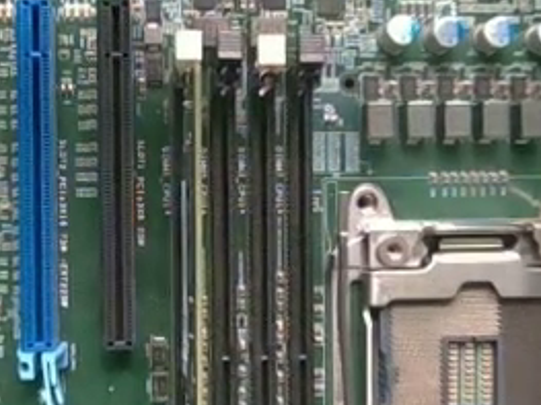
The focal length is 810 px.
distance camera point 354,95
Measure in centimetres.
22.7 centimetres
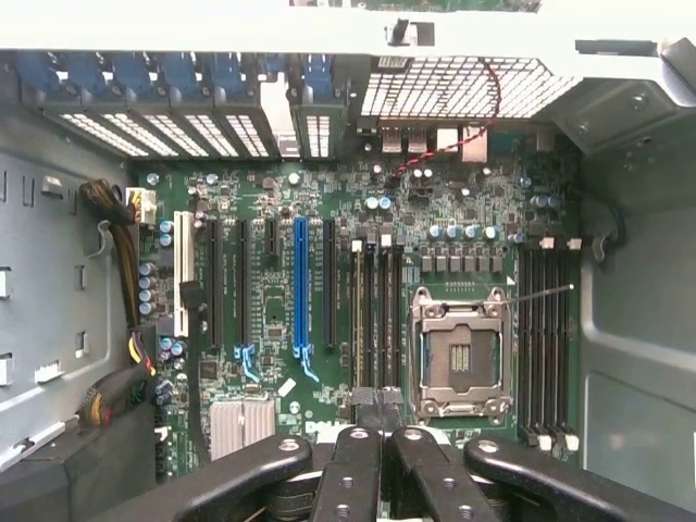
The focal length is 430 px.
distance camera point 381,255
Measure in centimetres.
31.4 centimetres
